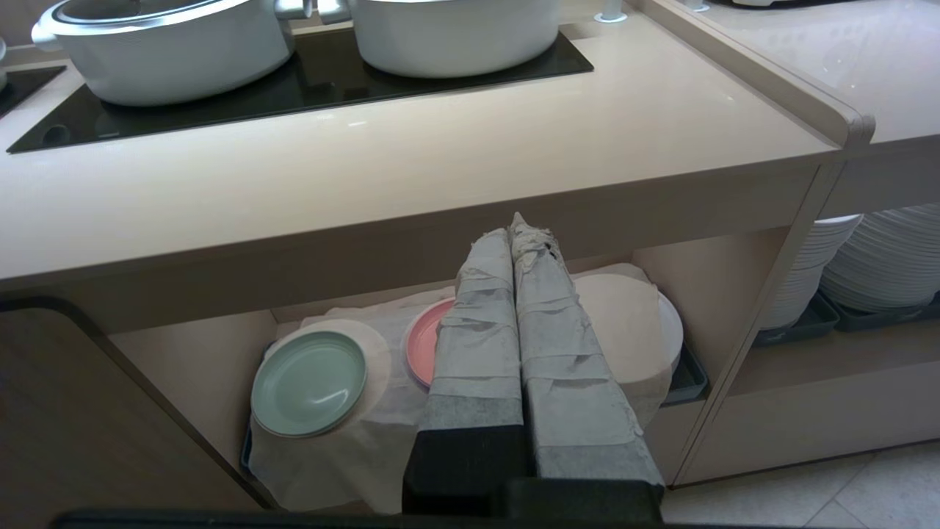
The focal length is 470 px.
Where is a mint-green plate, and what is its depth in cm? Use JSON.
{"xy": [311, 375], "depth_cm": 79.9}
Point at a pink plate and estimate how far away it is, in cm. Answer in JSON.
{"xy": [422, 333], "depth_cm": 84.0}
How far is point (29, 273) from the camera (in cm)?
41.9
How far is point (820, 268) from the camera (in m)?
0.794
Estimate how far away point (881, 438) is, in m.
1.048
